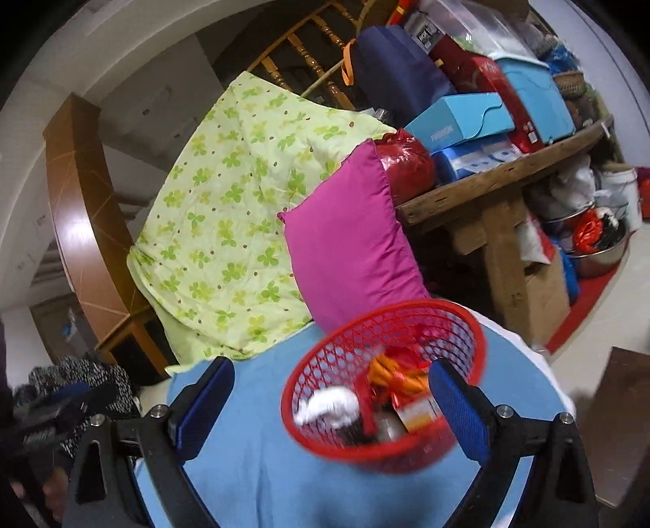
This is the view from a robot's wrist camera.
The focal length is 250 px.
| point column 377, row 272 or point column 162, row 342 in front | point column 377, row 272 |
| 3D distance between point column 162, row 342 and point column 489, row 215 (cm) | 152.4 |
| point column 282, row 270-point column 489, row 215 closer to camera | point column 489, row 215 |
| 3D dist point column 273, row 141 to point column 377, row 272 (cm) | 77.0 |
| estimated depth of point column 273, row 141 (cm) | 85.2 |
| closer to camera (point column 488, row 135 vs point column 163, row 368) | point column 488, row 135 |
